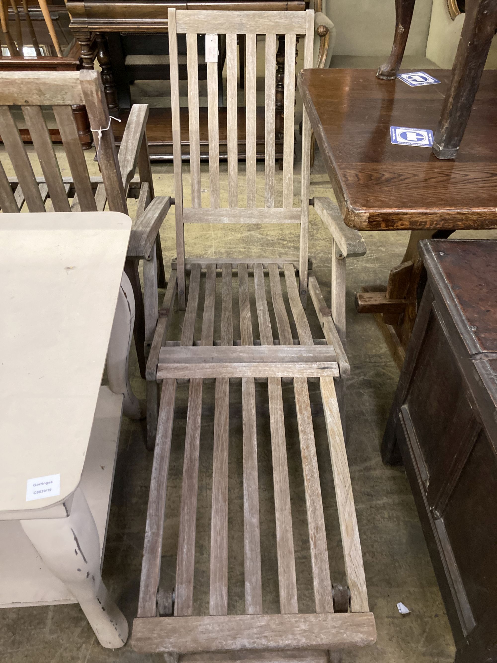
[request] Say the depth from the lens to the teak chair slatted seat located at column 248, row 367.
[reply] ~1.21 meters
